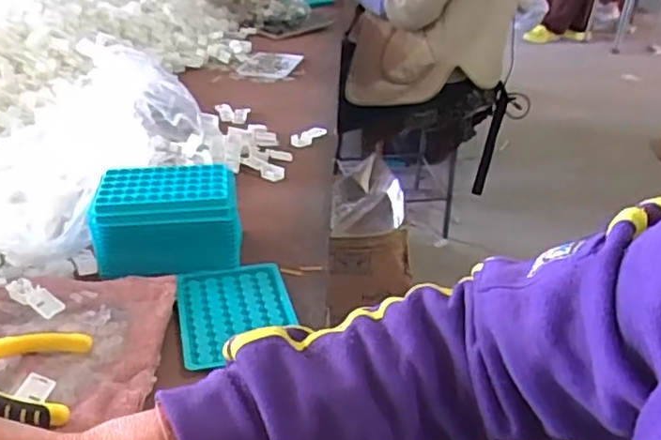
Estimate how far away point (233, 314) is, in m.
0.555
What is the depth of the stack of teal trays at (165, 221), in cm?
62.6
